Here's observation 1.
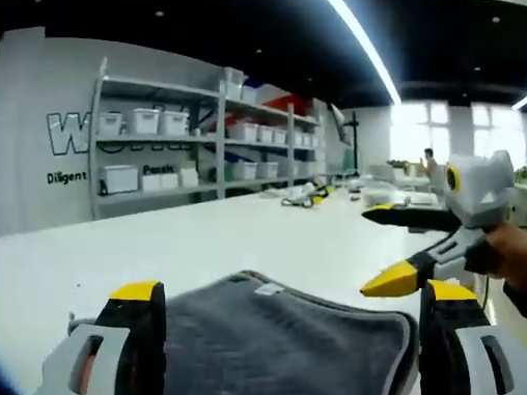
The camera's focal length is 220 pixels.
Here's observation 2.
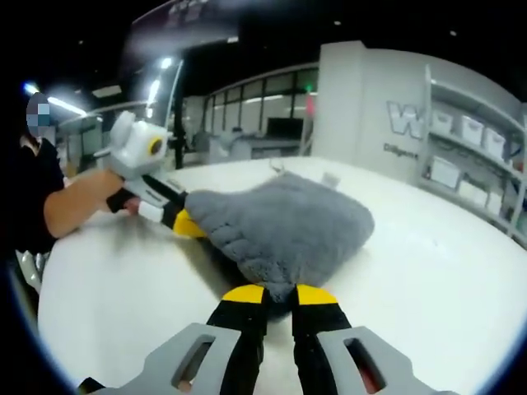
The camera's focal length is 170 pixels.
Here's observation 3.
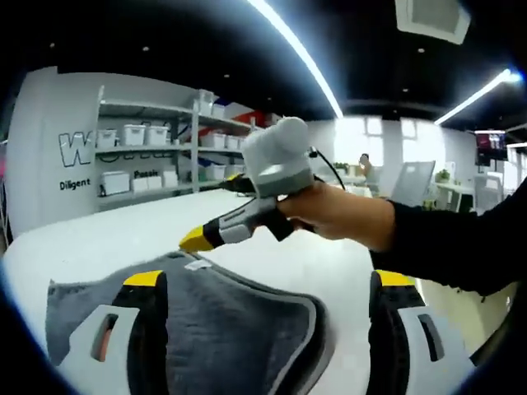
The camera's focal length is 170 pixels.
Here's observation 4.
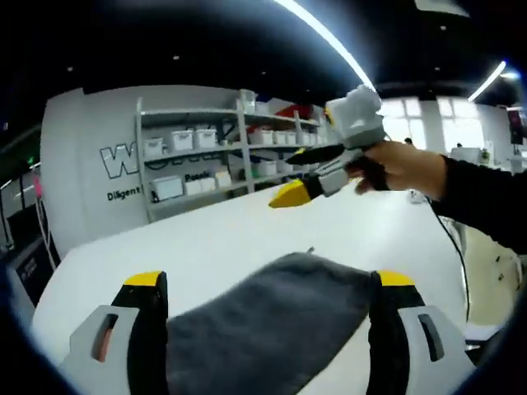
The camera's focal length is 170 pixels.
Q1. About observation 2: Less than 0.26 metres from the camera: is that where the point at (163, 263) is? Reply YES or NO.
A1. YES.

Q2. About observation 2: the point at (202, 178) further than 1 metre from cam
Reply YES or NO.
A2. NO.

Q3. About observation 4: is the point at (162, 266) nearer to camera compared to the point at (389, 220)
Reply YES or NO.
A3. YES.

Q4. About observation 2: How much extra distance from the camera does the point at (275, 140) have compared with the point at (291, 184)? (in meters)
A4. The point at (275, 140) is 2.10 metres farther back.

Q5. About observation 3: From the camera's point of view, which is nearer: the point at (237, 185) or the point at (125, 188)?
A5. It's the point at (237, 185).

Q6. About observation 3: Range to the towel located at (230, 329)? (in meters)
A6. Maybe 0.16 metres.

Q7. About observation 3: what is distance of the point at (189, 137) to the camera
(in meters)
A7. Around 2.88 metres.

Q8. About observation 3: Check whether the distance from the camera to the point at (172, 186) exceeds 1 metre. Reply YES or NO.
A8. YES.

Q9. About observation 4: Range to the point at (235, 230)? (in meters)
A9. I'd estimate 0.61 metres.

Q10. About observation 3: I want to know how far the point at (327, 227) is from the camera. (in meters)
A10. I'd say 0.19 metres.

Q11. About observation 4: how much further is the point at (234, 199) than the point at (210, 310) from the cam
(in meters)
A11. Looks like 0.98 metres.

